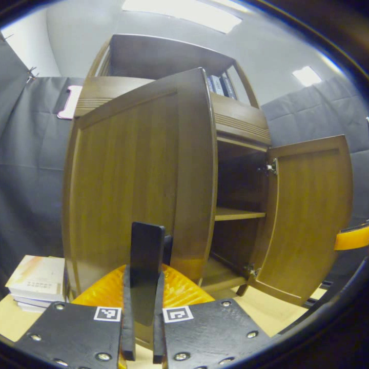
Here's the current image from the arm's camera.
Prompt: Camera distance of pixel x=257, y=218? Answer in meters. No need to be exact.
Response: 0.56

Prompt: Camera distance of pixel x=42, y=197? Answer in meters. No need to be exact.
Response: 0.62

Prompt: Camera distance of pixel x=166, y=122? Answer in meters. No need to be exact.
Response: 0.17

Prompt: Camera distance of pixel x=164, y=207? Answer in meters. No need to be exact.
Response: 0.16

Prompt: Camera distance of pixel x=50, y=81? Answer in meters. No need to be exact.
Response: 0.66

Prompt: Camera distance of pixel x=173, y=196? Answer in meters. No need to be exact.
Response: 0.16

